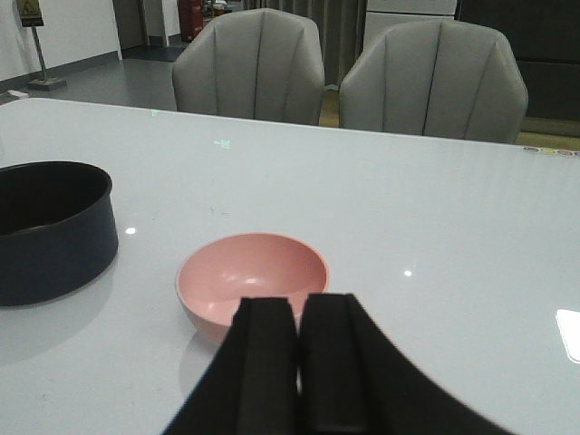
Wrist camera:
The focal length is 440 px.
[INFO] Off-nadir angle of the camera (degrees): 60
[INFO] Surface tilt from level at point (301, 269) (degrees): 60
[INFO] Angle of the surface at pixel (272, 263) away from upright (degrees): 43
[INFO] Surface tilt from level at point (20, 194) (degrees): 83
